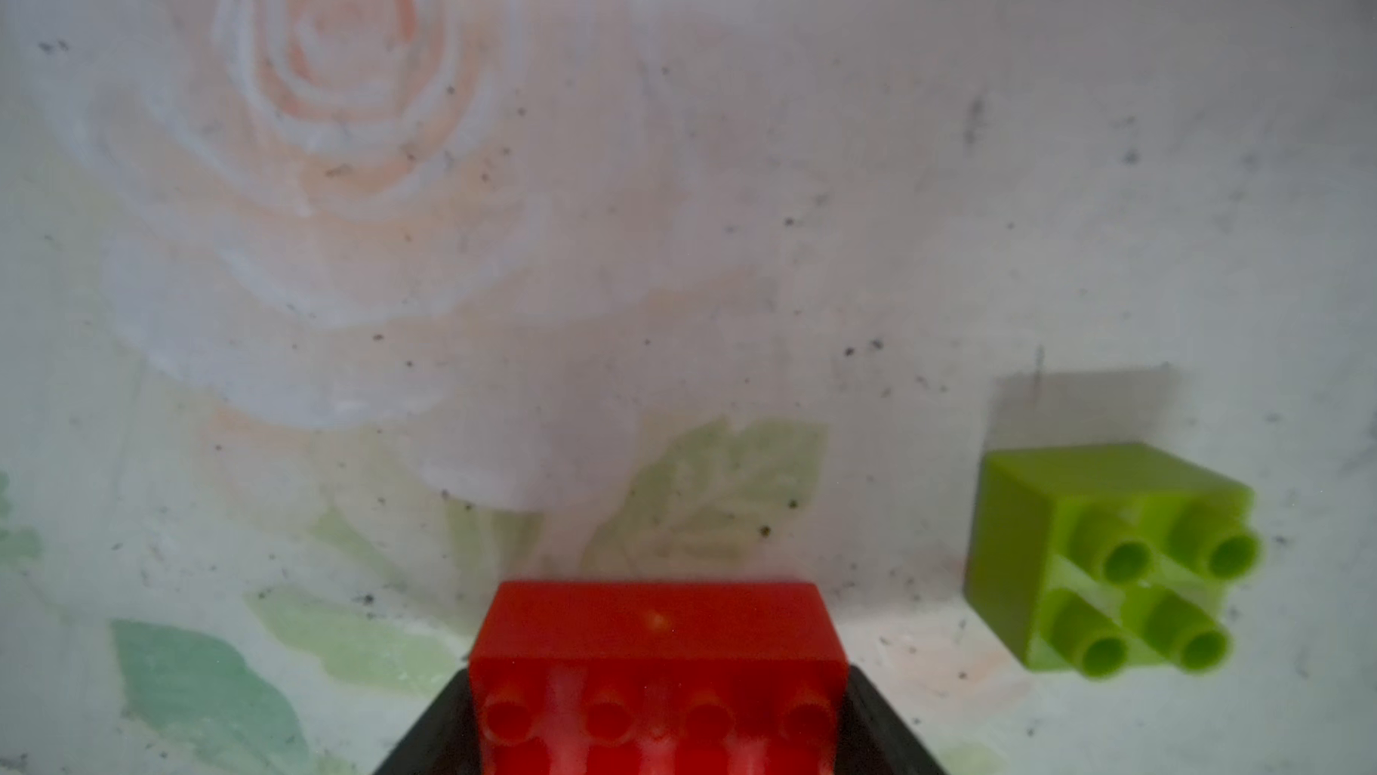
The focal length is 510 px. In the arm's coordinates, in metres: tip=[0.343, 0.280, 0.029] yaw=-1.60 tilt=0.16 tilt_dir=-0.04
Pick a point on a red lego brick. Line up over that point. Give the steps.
Red lego brick: at (650, 692)
Where the gripper would land: (662, 689)
Error right in the picture ≈ -0.002 m
Error up in the picture ≈ 0.010 m
Picture right, in the arm's axes = (cos(yaw), sin(yaw)) = (cos(-1.60), sin(-1.60)) = (-0.029, -1.000)
Picture up, in the arm's axes = (-sin(yaw), cos(yaw)) = (1.000, -0.029)
Move = error right * picture right + error up * picture up = -0.002 * (-0.029, -1.000) + 0.010 * (1.000, -0.029) = (0.010, 0.002) m
New position = tip + move = (0.343, 0.280) + (0.010, 0.002) = (0.353, 0.282) m
Distance to move = sqrt(0.010^2 + 0.002^2) = 0.010 m
Lined up before moving (within 0.02 m)? 0.010 < 0.02, so yes
